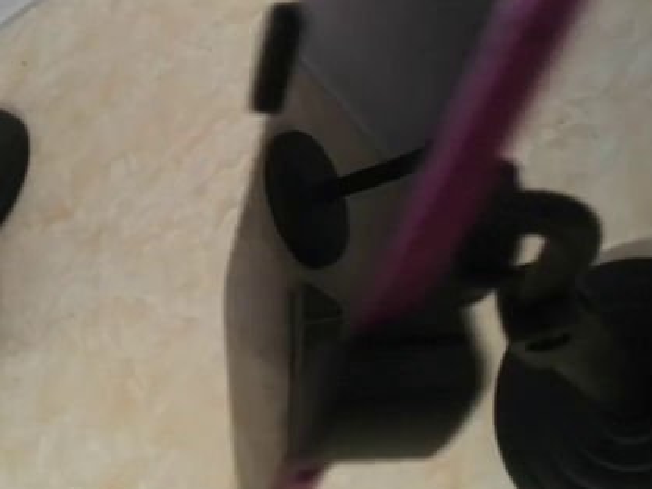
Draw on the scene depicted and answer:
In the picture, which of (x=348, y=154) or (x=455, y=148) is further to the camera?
(x=348, y=154)

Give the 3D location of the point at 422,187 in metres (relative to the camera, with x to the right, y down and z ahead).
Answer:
(0.011, -0.006, 0.087)

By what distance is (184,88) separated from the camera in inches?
19.06

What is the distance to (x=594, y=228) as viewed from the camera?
0.14 meters

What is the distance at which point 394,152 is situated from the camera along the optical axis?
0.10 metres

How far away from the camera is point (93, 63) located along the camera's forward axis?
541mm

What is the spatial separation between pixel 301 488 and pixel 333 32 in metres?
0.08

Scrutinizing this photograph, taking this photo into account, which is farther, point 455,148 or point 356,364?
point 356,364

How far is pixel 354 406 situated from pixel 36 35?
0.57 meters

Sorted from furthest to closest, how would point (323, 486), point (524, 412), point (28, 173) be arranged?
point (28, 173), point (323, 486), point (524, 412)

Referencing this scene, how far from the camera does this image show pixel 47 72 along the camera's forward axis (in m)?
0.57

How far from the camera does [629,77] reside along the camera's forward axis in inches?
13.45

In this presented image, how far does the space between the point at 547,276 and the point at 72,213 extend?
15.66 inches

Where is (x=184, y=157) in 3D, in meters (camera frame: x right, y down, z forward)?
(-0.084, -0.051, 0.464)

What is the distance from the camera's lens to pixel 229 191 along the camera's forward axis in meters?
0.44

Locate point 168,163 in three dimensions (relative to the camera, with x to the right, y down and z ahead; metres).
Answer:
(-0.094, -0.048, 0.468)

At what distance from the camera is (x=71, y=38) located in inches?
22.37

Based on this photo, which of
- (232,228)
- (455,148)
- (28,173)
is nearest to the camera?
(455,148)

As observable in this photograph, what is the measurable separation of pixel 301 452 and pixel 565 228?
0.200 ft

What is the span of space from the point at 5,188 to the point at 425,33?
49.9cm

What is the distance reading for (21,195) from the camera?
535 mm

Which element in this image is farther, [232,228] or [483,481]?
[232,228]

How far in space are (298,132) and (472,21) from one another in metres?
0.07
